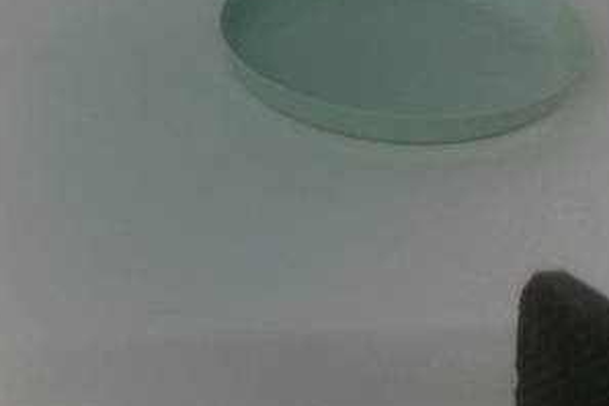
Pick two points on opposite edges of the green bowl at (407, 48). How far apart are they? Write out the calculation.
Actual size ≈ 18.3 cm
Edges: (230, 47), (589, 47)
Apparent size = 589 − 230 = 359 px
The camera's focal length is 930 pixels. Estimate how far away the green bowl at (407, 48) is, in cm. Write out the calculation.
Distance = focal length × actual size ÷ apparent size = 930 × 18.3 ÷ 359 = 47.4 cm
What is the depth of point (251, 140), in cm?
42.9
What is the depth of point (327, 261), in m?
0.356
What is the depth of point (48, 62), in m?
0.494
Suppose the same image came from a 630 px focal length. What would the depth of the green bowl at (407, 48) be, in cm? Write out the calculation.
Distance = focal length × actual size ÷ apparent size = 630 × 18.3 ÷ 359 = 32.1 cm
